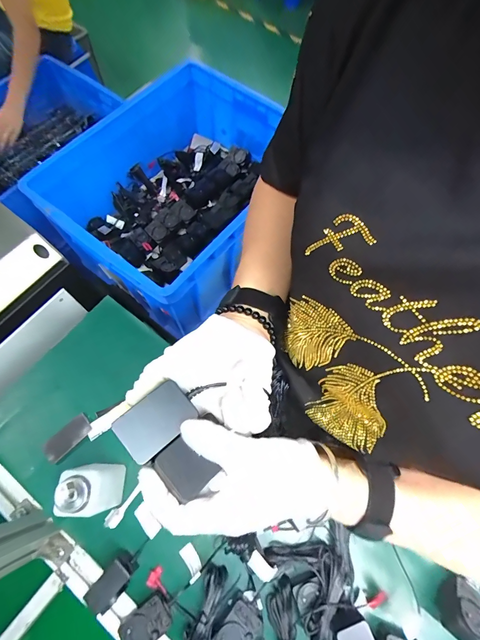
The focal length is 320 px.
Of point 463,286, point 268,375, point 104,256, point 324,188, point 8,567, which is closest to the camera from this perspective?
point 463,286

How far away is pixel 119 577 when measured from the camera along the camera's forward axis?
1.315 feet

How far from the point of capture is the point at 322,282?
8.78 inches

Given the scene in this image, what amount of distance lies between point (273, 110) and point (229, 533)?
83.9 cm

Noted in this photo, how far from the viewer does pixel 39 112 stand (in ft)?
3.30

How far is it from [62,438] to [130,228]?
53.5cm

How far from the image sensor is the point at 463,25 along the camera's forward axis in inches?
5.49

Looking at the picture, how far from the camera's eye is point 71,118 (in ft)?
3.94

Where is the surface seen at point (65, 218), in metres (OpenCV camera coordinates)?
(-0.327, -0.190, 0.596)

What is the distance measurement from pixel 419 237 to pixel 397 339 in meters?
0.06

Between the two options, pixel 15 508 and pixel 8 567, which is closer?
pixel 8 567

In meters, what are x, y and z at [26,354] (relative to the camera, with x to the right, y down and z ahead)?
(-0.392, 0.064, 0.584)

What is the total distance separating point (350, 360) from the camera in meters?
0.23

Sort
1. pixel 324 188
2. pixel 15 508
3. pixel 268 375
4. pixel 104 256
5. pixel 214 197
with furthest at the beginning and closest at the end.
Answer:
pixel 214 197 > pixel 104 256 > pixel 15 508 > pixel 268 375 > pixel 324 188

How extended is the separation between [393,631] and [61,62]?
5.842ft

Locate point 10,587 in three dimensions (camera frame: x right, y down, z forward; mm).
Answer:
(-319, 372, 442)

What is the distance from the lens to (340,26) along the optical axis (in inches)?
7.32

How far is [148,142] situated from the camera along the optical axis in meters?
0.84

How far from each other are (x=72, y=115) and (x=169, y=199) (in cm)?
74.4

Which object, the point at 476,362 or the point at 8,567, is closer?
the point at 476,362

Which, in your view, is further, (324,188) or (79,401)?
(79,401)

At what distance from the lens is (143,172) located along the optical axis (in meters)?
0.88

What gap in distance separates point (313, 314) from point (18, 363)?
572mm
